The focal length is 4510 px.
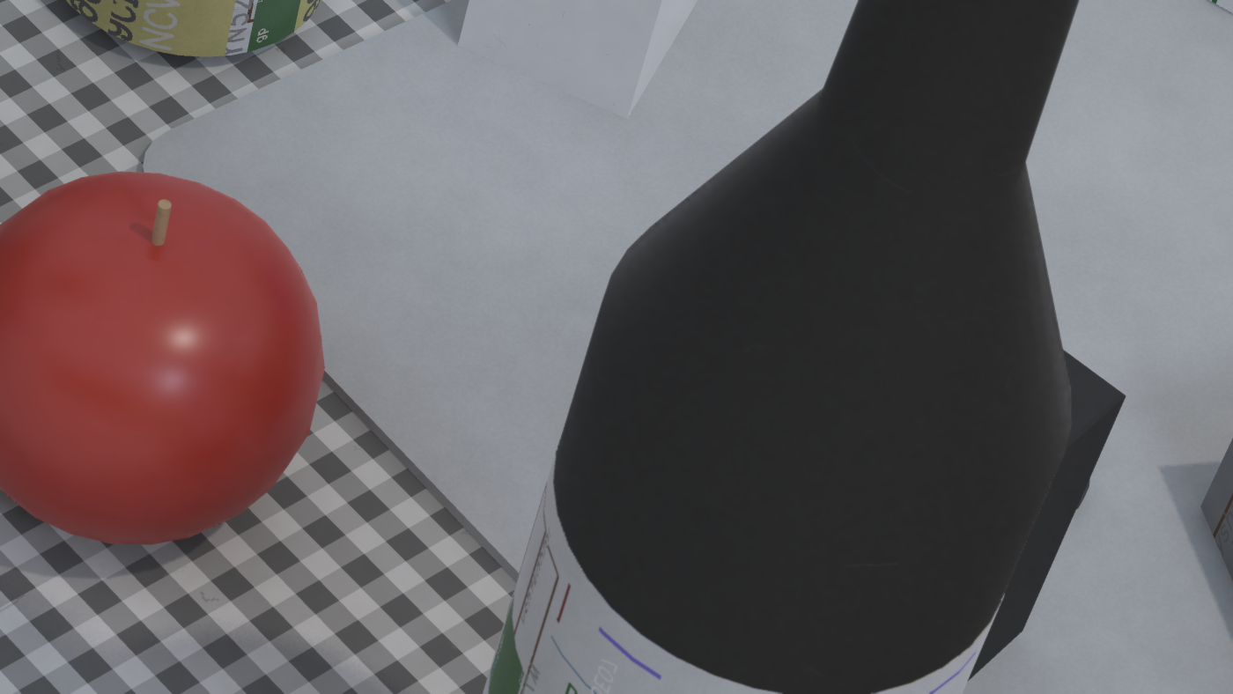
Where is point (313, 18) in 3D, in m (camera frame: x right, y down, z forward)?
(-0.067, -0.073, 0.999)

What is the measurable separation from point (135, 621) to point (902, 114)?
283mm

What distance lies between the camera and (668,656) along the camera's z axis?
2.314 feet

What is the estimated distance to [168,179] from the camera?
2.861 feet

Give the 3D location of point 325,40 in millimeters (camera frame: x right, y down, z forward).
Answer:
(-64, -68, 995)

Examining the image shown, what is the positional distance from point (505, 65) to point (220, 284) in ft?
0.53

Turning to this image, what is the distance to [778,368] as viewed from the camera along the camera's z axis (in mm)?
669

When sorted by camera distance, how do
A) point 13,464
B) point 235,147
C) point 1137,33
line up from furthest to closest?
point 1137,33
point 235,147
point 13,464

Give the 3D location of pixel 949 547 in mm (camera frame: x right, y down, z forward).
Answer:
(51, 30, 684)

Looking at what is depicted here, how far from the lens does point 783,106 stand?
3.304 feet

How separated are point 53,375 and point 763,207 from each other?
0.22m

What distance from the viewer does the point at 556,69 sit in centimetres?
99.2

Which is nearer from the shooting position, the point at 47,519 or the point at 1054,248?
the point at 47,519

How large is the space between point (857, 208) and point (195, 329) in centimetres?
22.1

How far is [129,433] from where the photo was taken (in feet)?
2.77

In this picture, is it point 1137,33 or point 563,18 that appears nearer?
point 563,18

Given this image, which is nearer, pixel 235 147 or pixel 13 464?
pixel 13 464

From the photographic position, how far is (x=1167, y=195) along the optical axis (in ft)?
3.33

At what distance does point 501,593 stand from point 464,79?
0.463ft

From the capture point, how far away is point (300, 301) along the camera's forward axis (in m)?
0.87

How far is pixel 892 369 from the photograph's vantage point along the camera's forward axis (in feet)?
2.19

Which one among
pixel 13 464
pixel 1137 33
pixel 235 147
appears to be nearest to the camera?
pixel 13 464

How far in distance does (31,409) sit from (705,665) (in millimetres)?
193
